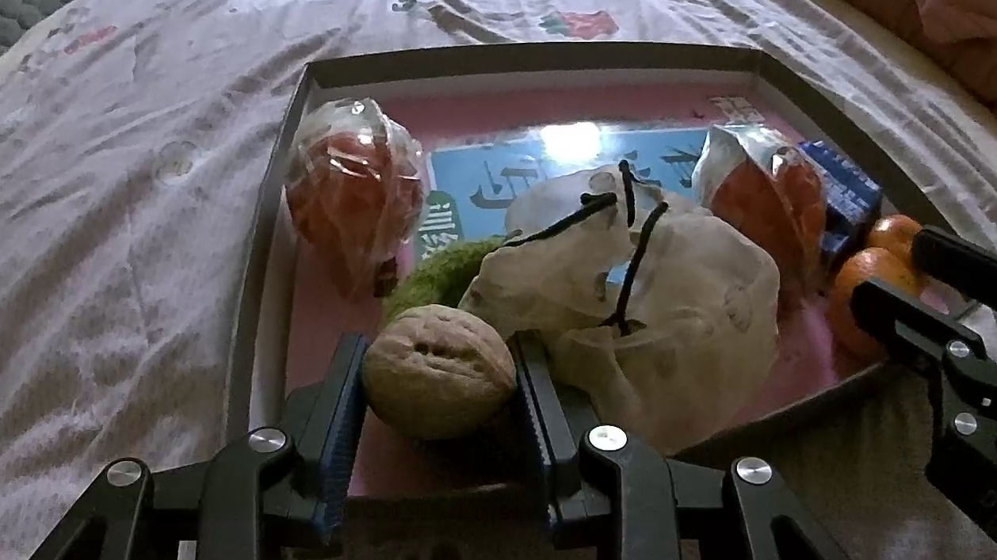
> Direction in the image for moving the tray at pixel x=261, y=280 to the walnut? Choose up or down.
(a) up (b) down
b
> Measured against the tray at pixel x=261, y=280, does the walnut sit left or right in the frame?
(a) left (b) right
b
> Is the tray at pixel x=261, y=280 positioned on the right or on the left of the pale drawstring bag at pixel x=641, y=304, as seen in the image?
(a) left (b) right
a
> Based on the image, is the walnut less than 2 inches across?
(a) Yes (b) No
a
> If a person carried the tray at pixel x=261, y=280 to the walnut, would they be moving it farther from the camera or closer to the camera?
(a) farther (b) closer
b
